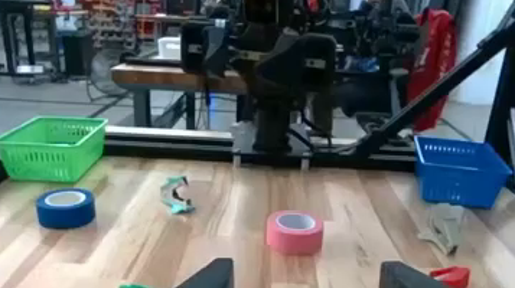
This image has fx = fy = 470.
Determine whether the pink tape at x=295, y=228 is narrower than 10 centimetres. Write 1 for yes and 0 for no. 1
